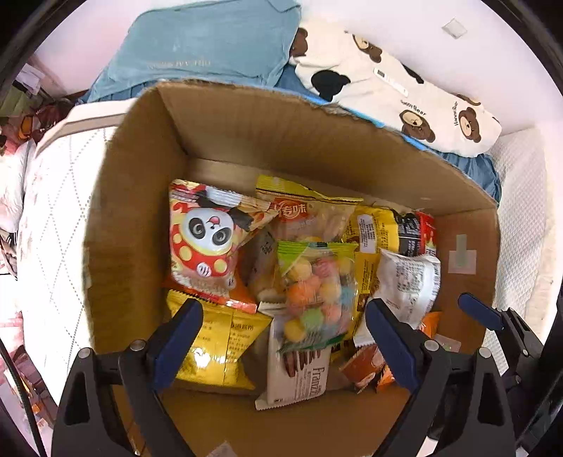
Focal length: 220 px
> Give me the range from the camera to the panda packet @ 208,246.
5.3 in
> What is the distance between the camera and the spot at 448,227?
8.7 in
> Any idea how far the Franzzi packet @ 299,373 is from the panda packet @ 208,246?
5.3 in
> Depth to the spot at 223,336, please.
5.7 in
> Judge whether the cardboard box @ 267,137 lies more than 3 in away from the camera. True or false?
true
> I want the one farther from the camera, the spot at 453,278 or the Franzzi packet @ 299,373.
the spot at 453,278
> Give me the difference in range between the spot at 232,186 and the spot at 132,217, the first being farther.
3.0 in
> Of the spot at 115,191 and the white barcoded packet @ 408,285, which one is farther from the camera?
the white barcoded packet @ 408,285
